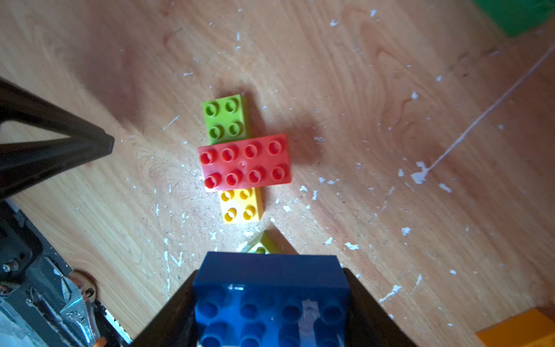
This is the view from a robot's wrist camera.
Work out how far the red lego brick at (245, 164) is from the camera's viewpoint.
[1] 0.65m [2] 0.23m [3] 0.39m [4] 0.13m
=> 4
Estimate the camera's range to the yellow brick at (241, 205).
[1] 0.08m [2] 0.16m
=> 2
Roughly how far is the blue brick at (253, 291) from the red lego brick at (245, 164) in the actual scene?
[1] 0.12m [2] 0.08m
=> 2
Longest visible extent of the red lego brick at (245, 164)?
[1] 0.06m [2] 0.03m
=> 1
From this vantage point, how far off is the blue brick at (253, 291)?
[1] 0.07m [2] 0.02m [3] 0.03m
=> 1
